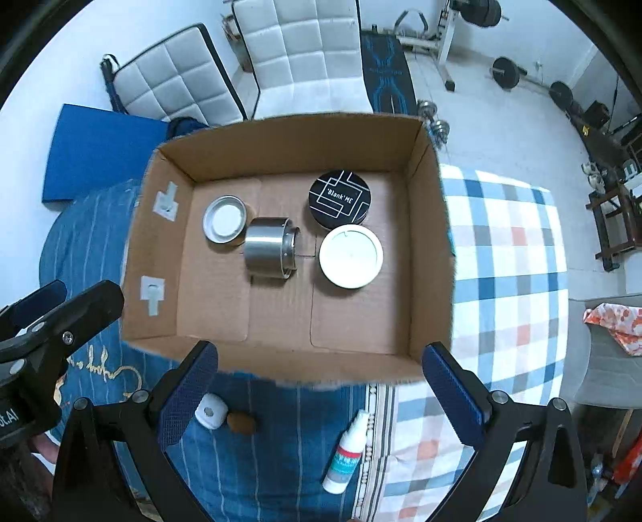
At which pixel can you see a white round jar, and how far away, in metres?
(350, 255), 0.249 metres

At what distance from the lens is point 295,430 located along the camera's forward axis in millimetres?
273

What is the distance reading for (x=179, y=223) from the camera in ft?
1.018

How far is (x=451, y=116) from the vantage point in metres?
1.052

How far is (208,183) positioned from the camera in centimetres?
33.1

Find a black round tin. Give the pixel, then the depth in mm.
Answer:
(339, 198), 273 mm

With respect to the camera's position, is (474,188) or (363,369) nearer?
(363,369)

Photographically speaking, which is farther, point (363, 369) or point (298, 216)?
point (298, 216)

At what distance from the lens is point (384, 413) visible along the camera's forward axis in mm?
264

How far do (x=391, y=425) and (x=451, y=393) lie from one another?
0.239m

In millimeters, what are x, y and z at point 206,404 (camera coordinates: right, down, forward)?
(-148, 174, 273)

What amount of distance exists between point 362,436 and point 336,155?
1.108 ft

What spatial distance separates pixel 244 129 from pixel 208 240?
15.9cm

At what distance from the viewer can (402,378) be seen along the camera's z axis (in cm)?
17.3

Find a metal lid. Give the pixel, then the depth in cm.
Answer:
(224, 218), 29.3 cm

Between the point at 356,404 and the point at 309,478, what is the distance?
0.139 m

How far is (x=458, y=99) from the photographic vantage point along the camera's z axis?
107.0 centimetres

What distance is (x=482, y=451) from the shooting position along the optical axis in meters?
0.042

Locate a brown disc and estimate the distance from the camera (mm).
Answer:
(240, 423), 265 mm

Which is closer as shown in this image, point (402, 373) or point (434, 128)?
point (402, 373)

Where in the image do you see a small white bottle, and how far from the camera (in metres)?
(346, 456), 0.240 metres

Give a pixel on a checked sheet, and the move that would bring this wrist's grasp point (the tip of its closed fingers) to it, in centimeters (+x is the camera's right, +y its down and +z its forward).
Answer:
(513, 261), offset (27.2, -5.3, 14.0)

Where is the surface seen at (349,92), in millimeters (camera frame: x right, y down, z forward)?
(108, -611, 681)
